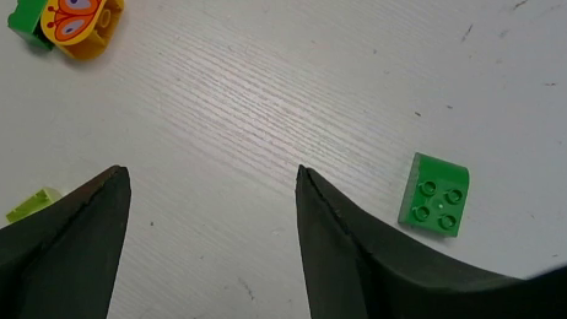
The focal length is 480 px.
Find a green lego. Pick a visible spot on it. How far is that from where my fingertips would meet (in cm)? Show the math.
Where the fingertips would meet: pixel (211, 178), depth: about 14.9 cm
Green lego: pixel (437, 185), depth: about 29.4 cm
Forward = object depth - fingertip depth = 29.4 - 14.9 = 14.5 cm
Right of the fingertips: about 13.2 cm
Down from the fingertips: about 2.1 cm
Distance = sqrt(forward^2 + right^2 + down^2) = sqrt(14.5^2 + 13.2^2 + 2.1^2) = 19.7 cm
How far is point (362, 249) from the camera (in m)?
0.09
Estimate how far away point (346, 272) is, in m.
0.09
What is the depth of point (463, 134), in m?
0.32
